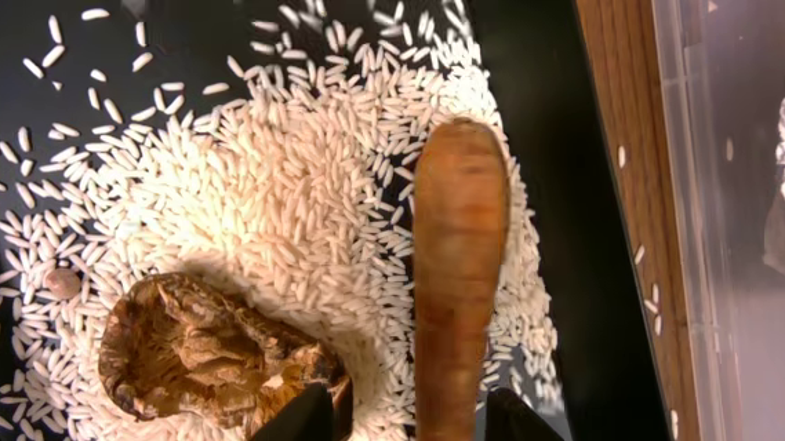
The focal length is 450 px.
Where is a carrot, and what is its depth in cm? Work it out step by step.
Pixel: (460, 221)
Endpoints: (415, 306), (491, 308)
Size in pixels = √((491 - 415)² + (308 - 306)²) = 76 px
True size ≈ 2.1 cm
Distance from the camera = focal length · true size / size in pixels = 450 · 2.1 / 76 = 12.4 cm
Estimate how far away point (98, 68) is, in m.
0.121
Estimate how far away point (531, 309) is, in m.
0.145
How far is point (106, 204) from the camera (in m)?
0.124
